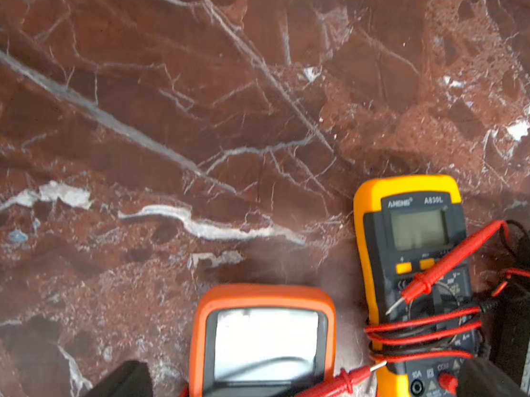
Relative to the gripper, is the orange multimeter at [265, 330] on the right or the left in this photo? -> left
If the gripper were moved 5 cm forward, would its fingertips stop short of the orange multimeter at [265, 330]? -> Yes
